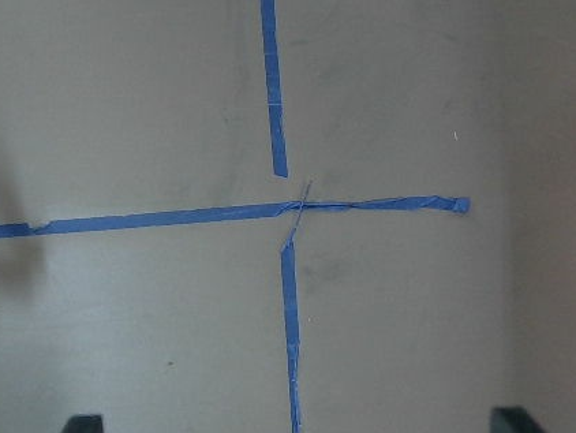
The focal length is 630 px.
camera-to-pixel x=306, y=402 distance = 18.8 inches.
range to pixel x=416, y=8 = 17.9 inches.
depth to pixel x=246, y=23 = 17.7 inches.
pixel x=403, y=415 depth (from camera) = 19.0 inches.
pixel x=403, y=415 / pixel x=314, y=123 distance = 8.9 inches.
